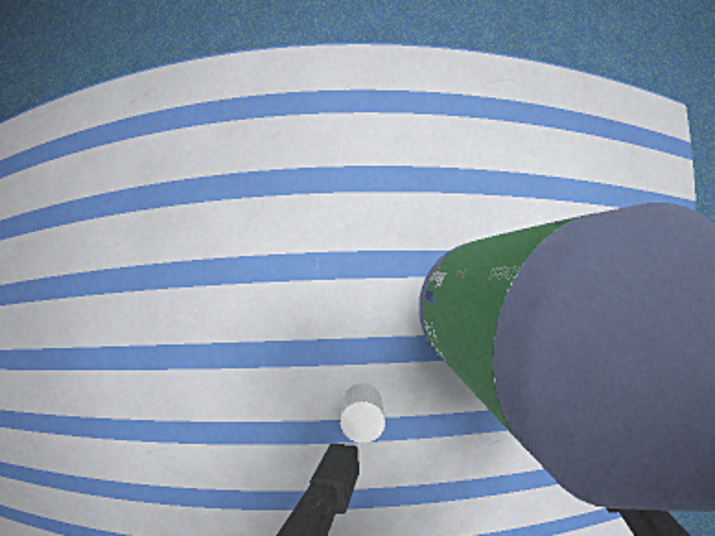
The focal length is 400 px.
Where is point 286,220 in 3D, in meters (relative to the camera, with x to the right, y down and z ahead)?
(-0.034, -0.023, 0.185)

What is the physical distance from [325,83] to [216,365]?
148 millimetres

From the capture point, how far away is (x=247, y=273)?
0.606ft

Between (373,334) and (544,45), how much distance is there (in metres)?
1.27

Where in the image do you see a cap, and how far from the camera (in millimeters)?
[362,413], 156 millimeters

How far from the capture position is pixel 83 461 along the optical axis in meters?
0.18

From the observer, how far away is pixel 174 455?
7.27 inches

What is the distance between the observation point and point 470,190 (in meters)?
0.18

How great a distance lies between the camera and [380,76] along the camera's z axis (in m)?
0.18

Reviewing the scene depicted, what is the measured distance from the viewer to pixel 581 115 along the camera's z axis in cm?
18.3

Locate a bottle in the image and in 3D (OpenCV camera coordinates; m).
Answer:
(695, 376), at (0.040, 0.012, 0.033)

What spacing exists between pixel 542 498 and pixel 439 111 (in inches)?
8.73

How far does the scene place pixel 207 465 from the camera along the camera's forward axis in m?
0.18

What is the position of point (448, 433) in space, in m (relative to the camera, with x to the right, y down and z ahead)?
(0.045, 0.084, 0.183)

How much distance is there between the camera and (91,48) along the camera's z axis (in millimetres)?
1055
